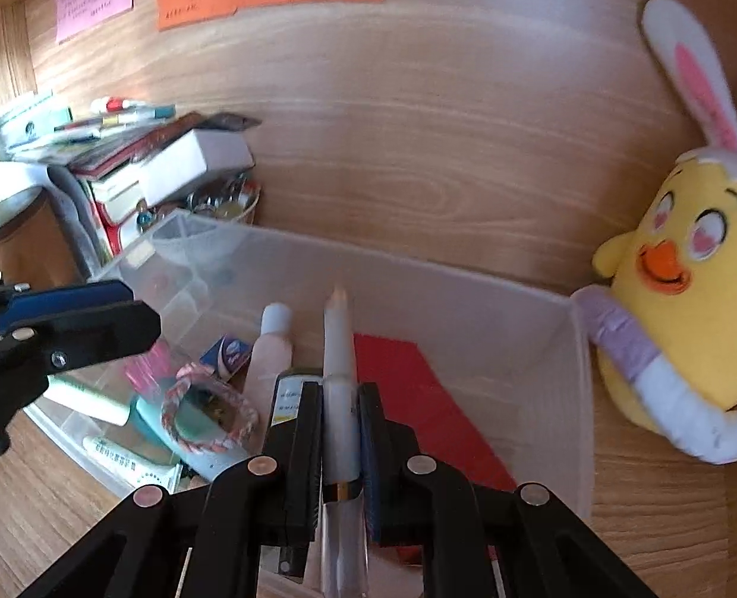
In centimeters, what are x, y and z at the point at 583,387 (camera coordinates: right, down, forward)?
(9.0, 3.6, 13.1)

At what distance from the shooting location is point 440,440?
0.477ft

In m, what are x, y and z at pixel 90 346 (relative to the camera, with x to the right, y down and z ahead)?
(-0.085, 0.014, 0.088)

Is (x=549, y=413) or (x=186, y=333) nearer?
(x=549, y=413)

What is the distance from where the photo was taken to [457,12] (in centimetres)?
18.6

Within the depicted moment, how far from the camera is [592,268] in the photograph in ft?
0.895

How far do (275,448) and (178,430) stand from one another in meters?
0.088

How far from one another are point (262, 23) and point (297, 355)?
0.252m

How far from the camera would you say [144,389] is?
15.8 cm

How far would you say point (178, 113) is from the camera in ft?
0.930

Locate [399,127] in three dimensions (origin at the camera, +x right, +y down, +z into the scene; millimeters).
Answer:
(25, -128, 254)

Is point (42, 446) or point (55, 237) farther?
point (55, 237)

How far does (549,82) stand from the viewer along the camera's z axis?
0.199 metres

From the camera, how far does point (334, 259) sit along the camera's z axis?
198 millimetres

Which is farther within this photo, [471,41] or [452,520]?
[471,41]

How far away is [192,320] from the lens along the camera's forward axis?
0.248 metres

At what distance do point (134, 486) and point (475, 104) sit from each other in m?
0.309

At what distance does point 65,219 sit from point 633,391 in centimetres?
40.4

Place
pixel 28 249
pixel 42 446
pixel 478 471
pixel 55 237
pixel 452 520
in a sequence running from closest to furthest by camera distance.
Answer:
pixel 452 520, pixel 478 471, pixel 42 446, pixel 28 249, pixel 55 237

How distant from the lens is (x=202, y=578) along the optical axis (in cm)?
4.3

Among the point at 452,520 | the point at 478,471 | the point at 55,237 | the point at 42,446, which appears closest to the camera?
the point at 452,520

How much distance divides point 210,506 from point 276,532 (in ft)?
0.048

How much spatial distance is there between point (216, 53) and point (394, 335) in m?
0.270
